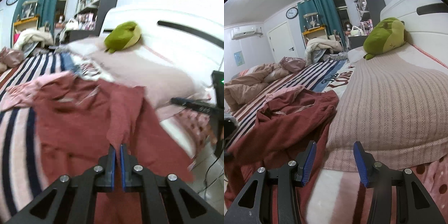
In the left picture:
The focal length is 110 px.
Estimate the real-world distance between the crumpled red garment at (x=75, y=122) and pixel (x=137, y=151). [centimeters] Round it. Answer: About 14 cm apart.
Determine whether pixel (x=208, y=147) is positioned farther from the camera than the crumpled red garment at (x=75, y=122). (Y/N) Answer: Y
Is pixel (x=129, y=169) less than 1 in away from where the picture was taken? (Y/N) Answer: N
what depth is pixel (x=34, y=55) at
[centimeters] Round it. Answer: Pixel (x=34, y=55) sits about 123 cm away.
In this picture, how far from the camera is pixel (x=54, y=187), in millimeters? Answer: Estimated at 52 mm.
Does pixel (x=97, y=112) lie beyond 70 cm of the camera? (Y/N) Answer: N
